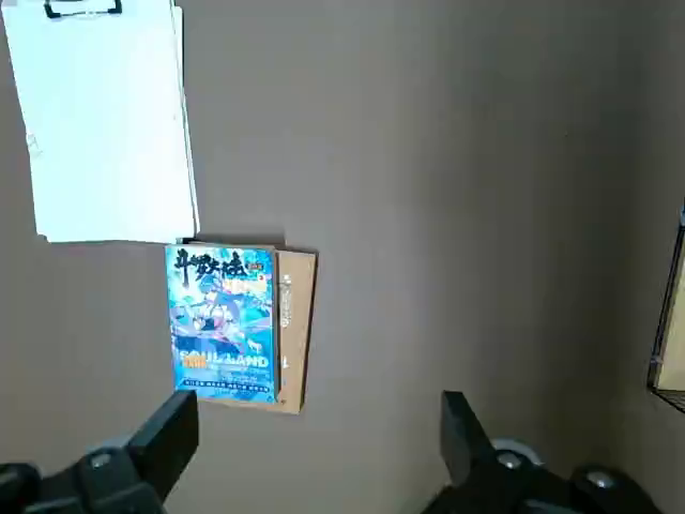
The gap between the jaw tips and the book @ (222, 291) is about 412 millimeters.
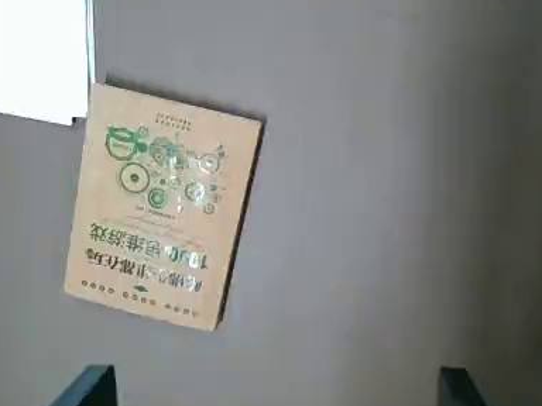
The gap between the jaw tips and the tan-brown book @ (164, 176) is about 429 millimeters.
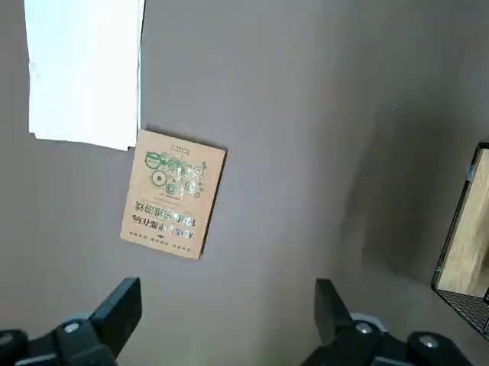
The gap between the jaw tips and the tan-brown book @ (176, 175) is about 449 millimeters.
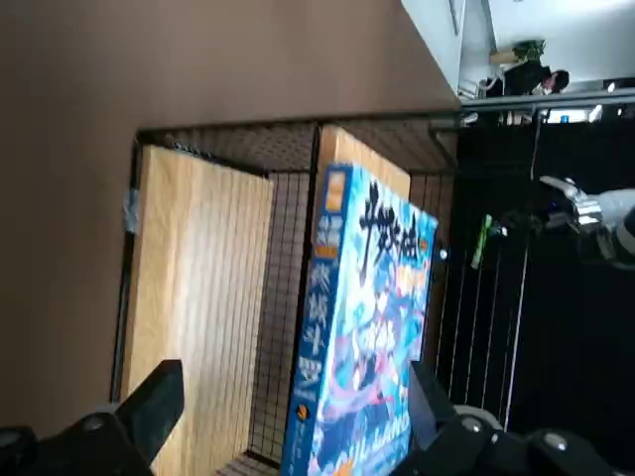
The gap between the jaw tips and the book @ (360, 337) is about 55 millimeters.
